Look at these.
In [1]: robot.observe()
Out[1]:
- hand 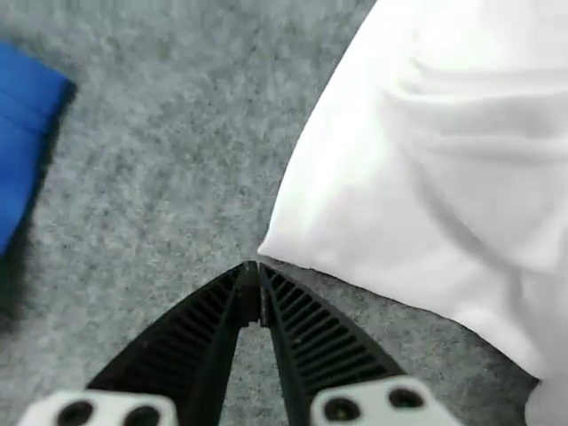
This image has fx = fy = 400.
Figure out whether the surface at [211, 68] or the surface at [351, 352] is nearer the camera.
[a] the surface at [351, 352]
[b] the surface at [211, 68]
a
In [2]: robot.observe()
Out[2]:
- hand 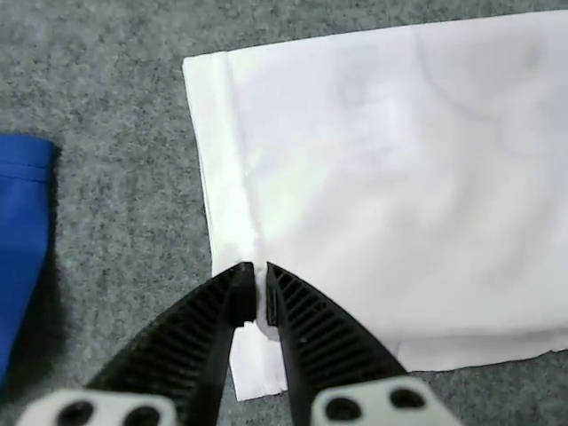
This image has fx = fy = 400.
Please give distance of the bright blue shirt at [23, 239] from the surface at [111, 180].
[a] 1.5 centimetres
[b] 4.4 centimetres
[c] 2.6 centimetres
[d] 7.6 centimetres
b
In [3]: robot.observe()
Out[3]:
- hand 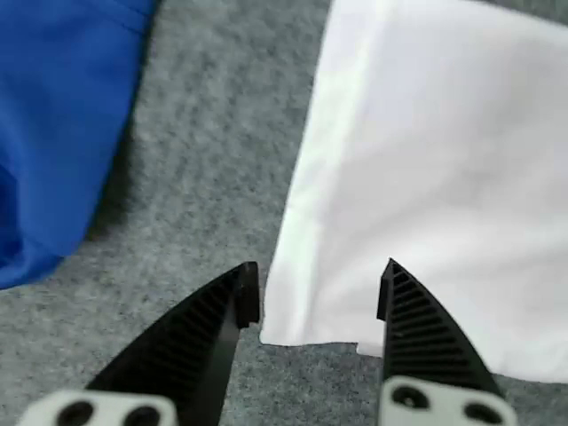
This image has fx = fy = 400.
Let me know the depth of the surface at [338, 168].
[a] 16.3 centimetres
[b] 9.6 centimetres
a
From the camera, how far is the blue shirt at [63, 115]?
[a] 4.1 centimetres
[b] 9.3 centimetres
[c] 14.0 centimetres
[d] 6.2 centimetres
c
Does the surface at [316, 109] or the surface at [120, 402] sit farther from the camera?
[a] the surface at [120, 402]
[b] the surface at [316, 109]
b
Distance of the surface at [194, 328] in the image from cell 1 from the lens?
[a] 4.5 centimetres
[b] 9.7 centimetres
b
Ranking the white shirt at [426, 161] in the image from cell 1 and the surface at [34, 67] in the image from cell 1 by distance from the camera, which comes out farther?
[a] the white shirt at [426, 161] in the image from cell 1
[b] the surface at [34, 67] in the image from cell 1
a
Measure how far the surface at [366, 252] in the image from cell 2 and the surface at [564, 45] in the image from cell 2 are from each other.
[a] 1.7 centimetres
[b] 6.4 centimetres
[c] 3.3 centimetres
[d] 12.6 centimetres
d
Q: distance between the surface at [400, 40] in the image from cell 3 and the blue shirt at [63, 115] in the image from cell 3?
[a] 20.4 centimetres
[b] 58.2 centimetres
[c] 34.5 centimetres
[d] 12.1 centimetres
d
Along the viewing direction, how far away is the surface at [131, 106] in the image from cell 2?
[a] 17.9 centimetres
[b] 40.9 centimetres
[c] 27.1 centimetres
a
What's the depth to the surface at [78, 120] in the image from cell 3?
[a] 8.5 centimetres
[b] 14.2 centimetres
b
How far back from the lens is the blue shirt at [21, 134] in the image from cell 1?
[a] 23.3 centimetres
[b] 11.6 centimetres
b
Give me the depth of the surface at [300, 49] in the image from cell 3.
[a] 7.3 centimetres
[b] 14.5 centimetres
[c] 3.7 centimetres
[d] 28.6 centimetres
b
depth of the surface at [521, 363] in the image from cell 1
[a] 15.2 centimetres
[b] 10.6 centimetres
a
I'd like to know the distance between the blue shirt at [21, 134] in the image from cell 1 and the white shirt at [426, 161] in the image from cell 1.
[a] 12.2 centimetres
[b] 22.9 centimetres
a
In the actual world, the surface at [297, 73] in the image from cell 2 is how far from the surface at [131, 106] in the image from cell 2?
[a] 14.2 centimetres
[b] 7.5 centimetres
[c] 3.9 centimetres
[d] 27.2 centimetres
b
